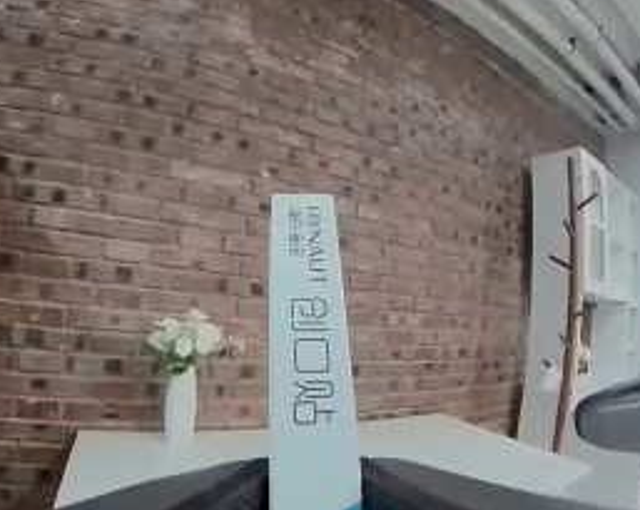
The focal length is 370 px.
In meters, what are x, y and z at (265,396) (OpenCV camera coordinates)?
(-0.162, 0.419, 1.059)

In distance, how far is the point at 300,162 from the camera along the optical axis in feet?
3.874

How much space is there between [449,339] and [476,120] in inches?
40.70

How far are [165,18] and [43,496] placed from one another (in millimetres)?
1394

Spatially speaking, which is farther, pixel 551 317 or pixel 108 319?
pixel 551 317

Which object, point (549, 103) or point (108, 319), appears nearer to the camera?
point (108, 319)

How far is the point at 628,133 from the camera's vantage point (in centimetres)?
239.8

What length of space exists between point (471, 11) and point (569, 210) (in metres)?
1.148

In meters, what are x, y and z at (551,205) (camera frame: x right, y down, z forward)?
(1.121, -0.251, 1.660)

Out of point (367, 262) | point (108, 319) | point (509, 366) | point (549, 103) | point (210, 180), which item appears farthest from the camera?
point (549, 103)

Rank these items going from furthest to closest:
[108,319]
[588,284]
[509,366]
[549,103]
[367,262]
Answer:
[549,103] → [509,366] → [588,284] → [367,262] → [108,319]

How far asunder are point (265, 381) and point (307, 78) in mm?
1000

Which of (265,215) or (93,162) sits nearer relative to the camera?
(93,162)

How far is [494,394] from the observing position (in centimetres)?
156.5

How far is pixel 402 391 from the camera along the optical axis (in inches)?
51.33

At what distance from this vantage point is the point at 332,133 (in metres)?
1.253

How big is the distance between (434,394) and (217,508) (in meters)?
1.469

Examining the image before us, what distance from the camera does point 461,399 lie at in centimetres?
145.6

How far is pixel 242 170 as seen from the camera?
42.75 inches

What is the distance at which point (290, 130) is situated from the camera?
1176mm

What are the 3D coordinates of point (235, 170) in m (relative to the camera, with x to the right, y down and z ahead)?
(-0.246, -0.249, 1.077)

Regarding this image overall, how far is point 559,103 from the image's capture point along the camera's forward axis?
7.237ft

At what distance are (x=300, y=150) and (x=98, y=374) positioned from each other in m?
0.875
